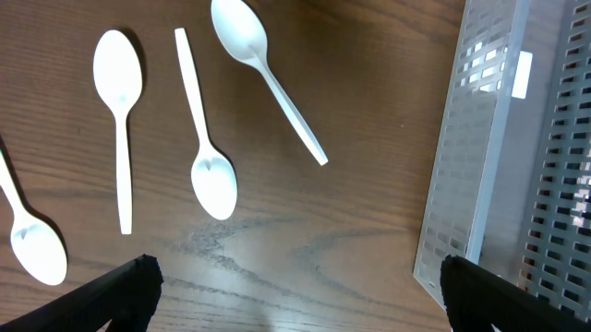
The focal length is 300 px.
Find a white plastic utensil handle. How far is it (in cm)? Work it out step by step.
Position in the image: (124, 170)
Endpoints: (123, 116), (124, 233)
Span in the image = √((124 - 123)² + (233 - 116)²) = 117 px
Real span ≈ 10.1 cm
Depth = focal length · real span / span in the image = 300 · 10.1 / 117 = 25.9 cm
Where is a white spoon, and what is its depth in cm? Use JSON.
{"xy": [238, 28], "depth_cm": 25.6}
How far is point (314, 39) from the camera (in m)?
0.27
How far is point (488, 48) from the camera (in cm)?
23.1
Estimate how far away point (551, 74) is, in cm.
29.2
